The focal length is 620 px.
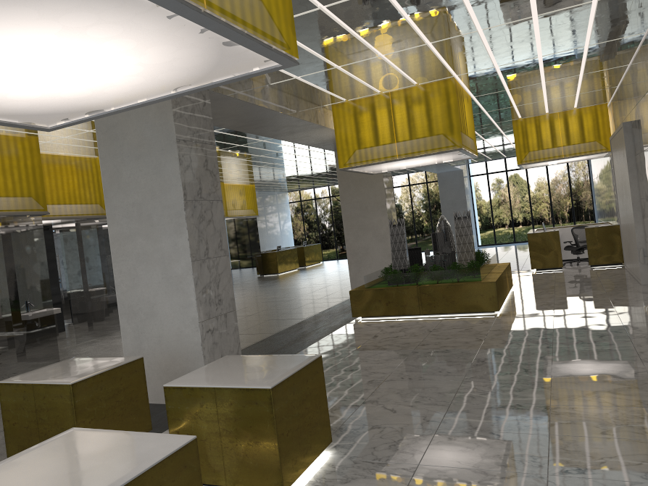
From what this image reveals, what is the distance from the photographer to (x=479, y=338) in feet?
45.1

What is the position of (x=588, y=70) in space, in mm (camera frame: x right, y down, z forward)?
(6689, -4492, 18151)

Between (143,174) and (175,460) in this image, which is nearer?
(175,460)

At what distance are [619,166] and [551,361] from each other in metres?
13.0

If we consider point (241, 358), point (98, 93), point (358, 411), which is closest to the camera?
point (98, 93)

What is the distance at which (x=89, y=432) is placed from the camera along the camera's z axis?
4935 mm

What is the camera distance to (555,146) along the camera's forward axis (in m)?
25.8

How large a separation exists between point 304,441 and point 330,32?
697 cm

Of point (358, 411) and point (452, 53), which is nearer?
point (358, 411)

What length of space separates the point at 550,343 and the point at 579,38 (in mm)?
6396

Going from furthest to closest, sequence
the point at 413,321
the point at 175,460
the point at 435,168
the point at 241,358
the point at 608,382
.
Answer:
the point at 435,168
the point at 413,321
the point at 608,382
the point at 241,358
the point at 175,460

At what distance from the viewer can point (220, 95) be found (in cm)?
1160

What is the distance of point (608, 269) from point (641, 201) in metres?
5.61

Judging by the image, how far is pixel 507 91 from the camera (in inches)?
777

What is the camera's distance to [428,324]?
52.4ft

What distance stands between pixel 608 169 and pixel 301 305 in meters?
15.3

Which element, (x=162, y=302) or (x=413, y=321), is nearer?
(x=162, y=302)

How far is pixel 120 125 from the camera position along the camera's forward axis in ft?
33.1

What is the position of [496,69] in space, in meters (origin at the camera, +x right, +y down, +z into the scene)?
(4.06, -4.19, 16.37)

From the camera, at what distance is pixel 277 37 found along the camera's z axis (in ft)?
17.1

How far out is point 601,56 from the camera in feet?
54.6

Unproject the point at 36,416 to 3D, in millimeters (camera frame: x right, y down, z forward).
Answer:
(-3553, 2187, 7153)

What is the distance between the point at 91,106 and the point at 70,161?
13.6m
